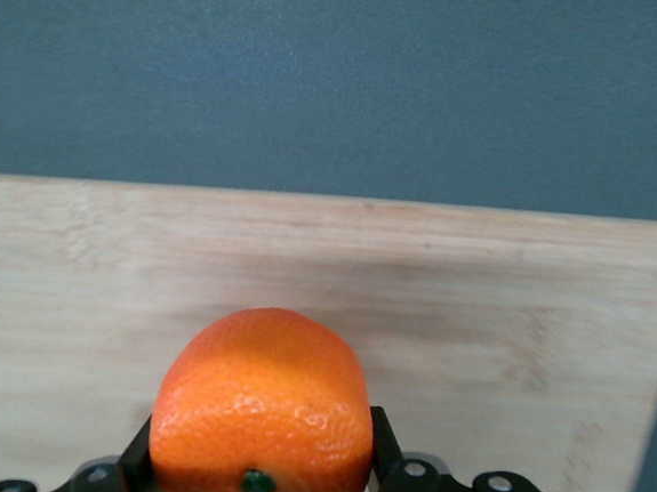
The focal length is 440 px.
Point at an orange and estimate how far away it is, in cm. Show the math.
Pixel: (261, 427)
Edges: (151, 428), (370, 428)
Size in pixels = 370 - 151 = 219 px
Real size ≈ 5.9 cm
Distance from the camera = focal length × real size / size in pixels = 440 × 5.9 / 219 = 11.9 cm
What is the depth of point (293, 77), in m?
0.17
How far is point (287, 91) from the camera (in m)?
0.17
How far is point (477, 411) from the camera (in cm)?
18.5
